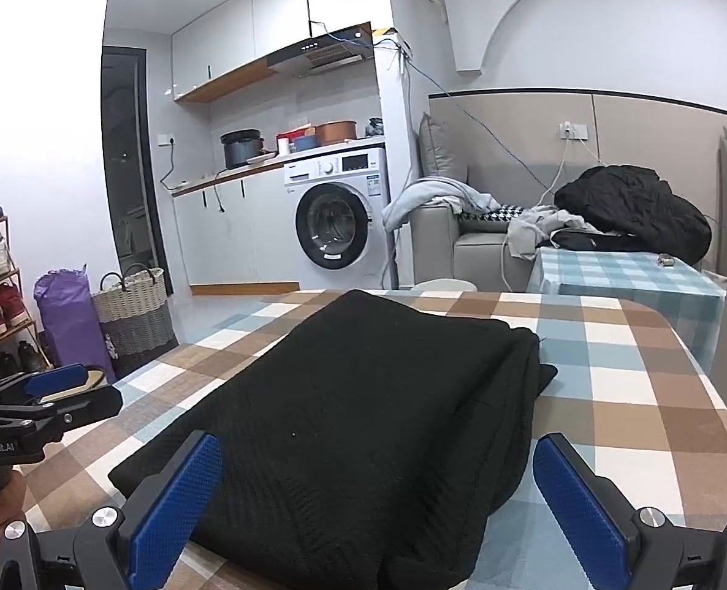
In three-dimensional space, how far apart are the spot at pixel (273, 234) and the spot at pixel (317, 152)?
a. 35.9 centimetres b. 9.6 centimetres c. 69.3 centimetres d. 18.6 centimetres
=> c.
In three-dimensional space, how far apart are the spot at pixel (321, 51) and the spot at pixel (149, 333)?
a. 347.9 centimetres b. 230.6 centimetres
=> b.
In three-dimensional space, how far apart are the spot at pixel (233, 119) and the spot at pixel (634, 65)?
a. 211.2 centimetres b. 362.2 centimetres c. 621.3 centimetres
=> b.
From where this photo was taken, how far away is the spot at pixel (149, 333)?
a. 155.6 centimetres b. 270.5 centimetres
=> a.
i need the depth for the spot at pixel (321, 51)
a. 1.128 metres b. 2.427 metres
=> b.
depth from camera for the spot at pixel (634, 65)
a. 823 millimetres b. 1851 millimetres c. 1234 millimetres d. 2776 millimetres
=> b.
